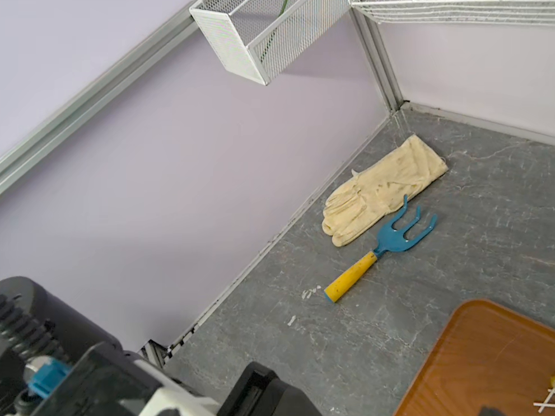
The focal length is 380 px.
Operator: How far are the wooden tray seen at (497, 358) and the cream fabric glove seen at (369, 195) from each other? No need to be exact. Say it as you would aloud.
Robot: fourteen inches
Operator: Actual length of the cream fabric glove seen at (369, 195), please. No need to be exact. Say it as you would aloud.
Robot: ten inches
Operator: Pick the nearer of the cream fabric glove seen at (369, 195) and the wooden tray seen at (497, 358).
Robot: the wooden tray
